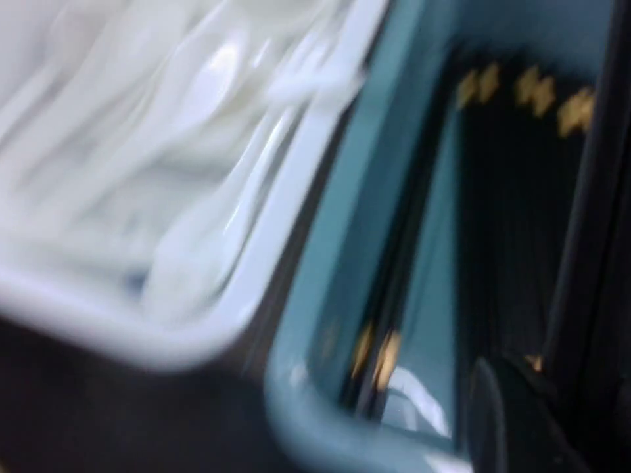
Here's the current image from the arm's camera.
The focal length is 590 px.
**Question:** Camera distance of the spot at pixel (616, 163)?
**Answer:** 9.6 centimetres

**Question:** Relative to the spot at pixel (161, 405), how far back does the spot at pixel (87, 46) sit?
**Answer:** 5.3 centimetres

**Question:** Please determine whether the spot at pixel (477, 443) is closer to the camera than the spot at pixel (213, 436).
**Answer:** yep

